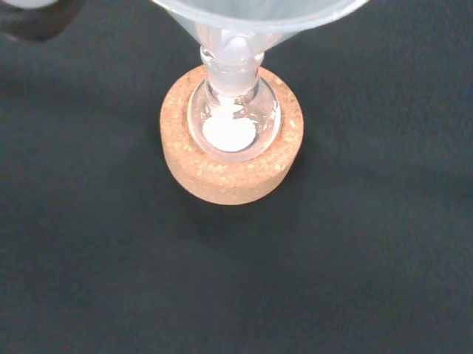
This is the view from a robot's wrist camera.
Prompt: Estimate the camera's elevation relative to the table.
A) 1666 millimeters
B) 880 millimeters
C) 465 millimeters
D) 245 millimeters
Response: D

